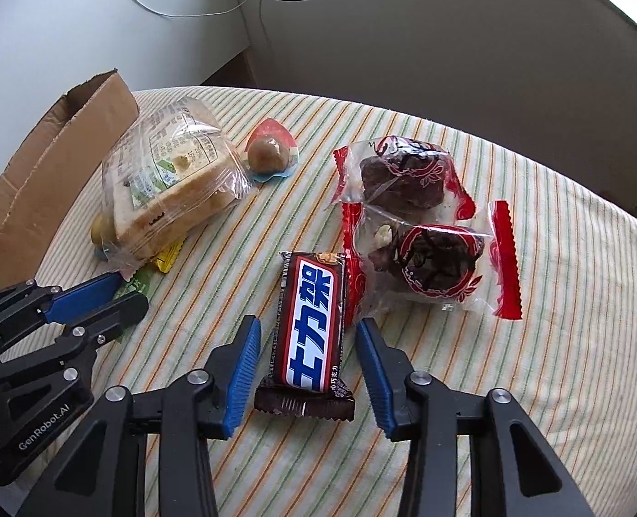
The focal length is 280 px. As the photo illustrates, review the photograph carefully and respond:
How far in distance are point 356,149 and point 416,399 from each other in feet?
0.395

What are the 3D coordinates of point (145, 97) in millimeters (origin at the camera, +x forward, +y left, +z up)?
(249, 206, 195)

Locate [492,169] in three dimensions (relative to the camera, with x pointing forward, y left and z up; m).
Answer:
(0.157, -0.119, 0.060)

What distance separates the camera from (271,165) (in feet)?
0.532

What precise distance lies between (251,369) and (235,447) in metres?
0.048

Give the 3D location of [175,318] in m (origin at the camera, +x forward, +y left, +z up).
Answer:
(0.137, 0.078, -0.033)

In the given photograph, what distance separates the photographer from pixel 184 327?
13.4 cm

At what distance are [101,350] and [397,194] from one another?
19.4 cm

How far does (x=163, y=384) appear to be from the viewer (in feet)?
0.399

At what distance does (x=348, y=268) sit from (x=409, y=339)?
4.5 cm

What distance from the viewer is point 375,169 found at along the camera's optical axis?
4.96 inches

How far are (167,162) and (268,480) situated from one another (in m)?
0.166

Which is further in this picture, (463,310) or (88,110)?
(88,110)

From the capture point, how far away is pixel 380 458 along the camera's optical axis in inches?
3.91

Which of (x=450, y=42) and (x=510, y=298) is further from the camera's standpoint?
(x=450, y=42)

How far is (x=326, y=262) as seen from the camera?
0.121 m

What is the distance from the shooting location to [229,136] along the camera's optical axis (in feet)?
0.628

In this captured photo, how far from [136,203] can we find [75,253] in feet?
0.367

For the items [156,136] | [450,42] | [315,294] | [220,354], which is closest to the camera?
[220,354]

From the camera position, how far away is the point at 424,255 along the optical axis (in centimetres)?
10.7

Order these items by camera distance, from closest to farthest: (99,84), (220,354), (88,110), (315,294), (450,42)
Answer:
(220,354) → (315,294) → (88,110) → (99,84) → (450,42)

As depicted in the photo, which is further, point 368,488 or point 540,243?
point 540,243

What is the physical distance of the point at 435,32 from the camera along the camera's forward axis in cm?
34.6
